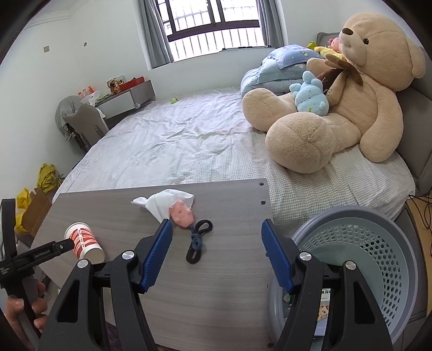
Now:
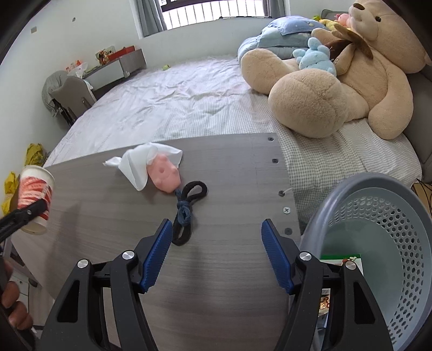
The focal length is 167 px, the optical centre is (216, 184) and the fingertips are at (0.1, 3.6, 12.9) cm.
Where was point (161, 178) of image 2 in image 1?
[179, 217]
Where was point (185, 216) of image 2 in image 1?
[198, 244]
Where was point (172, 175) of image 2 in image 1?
[188, 215]
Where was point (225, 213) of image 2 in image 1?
[225, 242]
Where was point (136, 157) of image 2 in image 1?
[160, 202]
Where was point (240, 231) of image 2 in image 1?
[236, 254]
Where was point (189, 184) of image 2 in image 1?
[200, 221]
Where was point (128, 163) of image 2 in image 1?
[155, 205]
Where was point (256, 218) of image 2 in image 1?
[250, 245]
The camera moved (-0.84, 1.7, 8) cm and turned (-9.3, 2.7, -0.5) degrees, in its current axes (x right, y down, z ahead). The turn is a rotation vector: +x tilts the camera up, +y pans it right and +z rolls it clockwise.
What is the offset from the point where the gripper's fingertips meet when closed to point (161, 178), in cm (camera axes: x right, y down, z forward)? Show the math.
Same point in image 1: (179, 217)
Lens distortion: too large to triangulate
Depth ~ 18.4 cm
Right of the camera ~ -6.4 cm
Down from the camera ~ -0.7 cm
From the fingertips = (right, down, depth) - fingertips = (-6.4, -0.7, 18.4) - (0.1, 3.6, 12.9) = (-6.5, -4.3, 5.5) cm
Between the fingers? no
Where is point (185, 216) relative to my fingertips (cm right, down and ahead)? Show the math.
Same point in image 1: (198, 244)
Lens distortion: small
With the camera's turn undone = (198, 244) rotated by (9.3, -2.7, 0.5) degrees = (191, 215)
Disparity in x = 191 - 185 = 6 px, too small to triangulate
Depth ~ 16.5 cm
Right of the camera = (x - centre x) * depth / focal length = (185 - 216) * 16.5 / 167 = -3.1 cm
Down from the camera = (y - centre y) * depth / focal length = (216 - 184) * 16.5 / 167 = 3.2 cm
From the fingertips = (right, down, depth) - fingertips = (-3.1, 3.2, 16.5) - (0.1, 3.6, 12.9) = (-3.2, -0.4, 3.6) cm
Between the fingers? no
